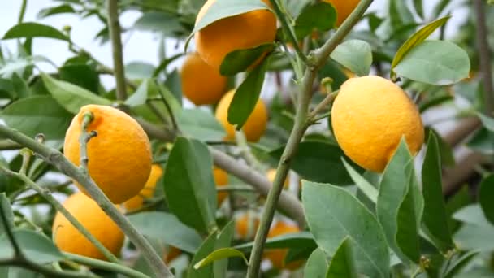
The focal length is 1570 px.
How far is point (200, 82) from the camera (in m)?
1.707
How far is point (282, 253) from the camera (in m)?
1.655
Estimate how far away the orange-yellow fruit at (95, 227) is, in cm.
124.7
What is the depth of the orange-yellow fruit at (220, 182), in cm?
158.6
